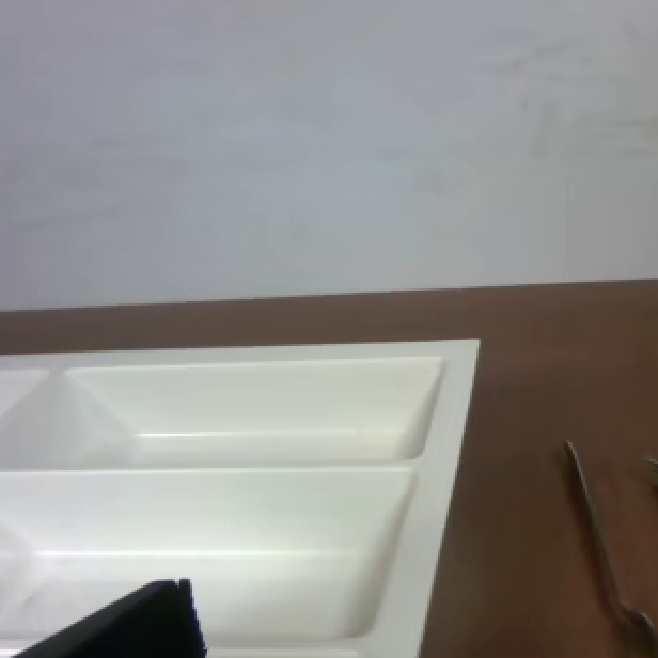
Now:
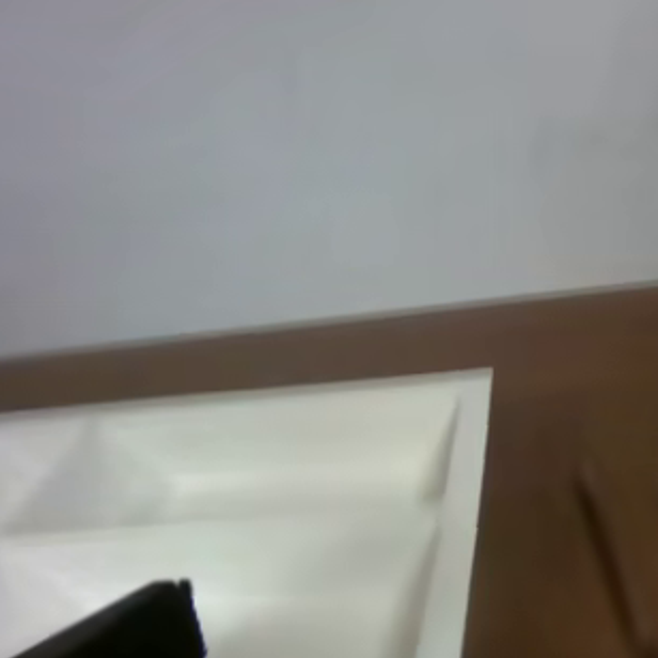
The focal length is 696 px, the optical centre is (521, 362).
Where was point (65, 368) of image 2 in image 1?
[40, 323]
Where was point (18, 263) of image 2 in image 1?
[1, 213]
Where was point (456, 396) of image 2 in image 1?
[441, 361]
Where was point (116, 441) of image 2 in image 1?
[85, 386]
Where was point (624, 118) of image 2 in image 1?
[630, 107]
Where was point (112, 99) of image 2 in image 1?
[113, 49]
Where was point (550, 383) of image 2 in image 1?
[538, 363]
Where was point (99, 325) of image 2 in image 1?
[80, 284]
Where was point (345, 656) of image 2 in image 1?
[306, 609]
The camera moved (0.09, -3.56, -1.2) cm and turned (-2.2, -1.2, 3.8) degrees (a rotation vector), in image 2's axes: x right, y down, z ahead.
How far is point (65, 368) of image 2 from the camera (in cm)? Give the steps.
In image 1: (40, 323)
Lens distortion: small
Without the rotation = (40, 323) rotated by (2.2, 1.2, -3.8) degrees = (58, 328)
Shift in y = 328 - 368 = -40 px
Pixels from centre = 328 - 362 = -34 px
Depth = (focal length × move down - pixels from centre × move ahead) / shift = (696 × (-3.56) - (-34) × (-1.2)) / (-40) = (-2477.76 - 40.8) / (-40) = -2518.56 / (-40) = 63.0 cm
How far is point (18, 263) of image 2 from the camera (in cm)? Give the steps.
In image 1: (1, 213)
Lens distortion: too large to triangulate
Depth by eye ≈ 61.6 cm
